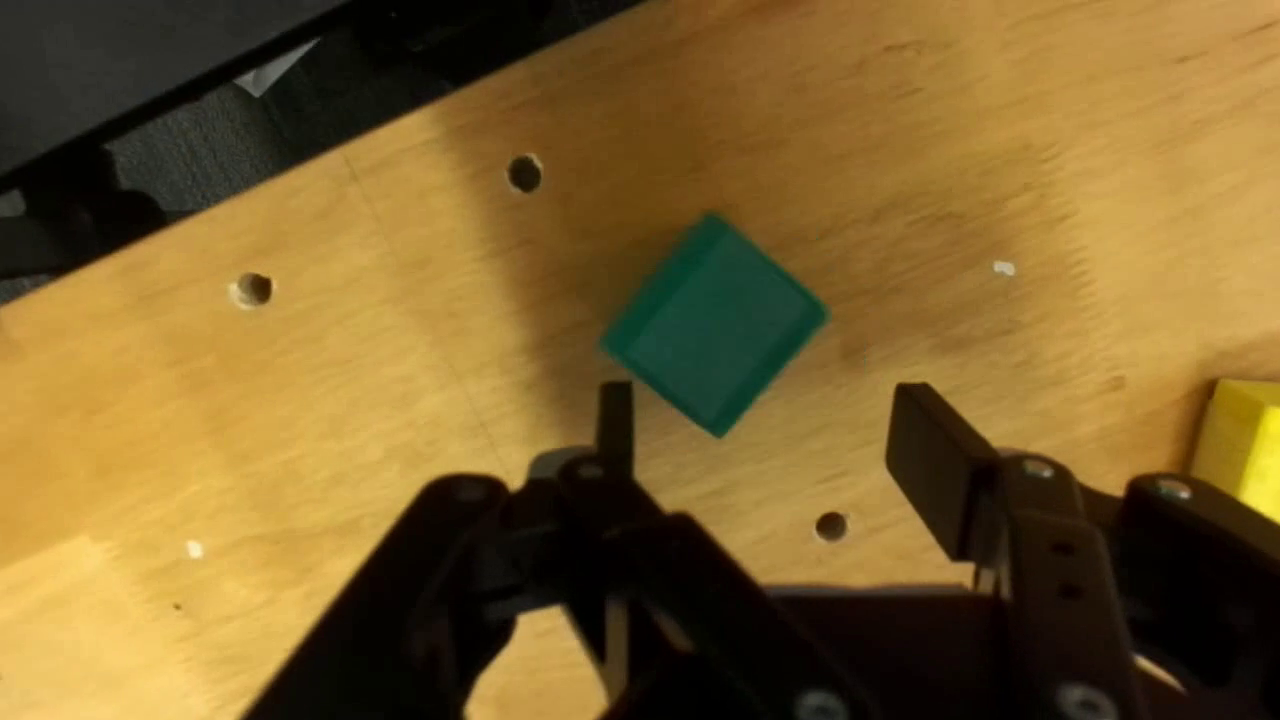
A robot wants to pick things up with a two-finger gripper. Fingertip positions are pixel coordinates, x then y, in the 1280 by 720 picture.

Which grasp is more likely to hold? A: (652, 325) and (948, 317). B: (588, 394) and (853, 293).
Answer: B

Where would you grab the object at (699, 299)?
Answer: [[619, 245], [795, 389]]

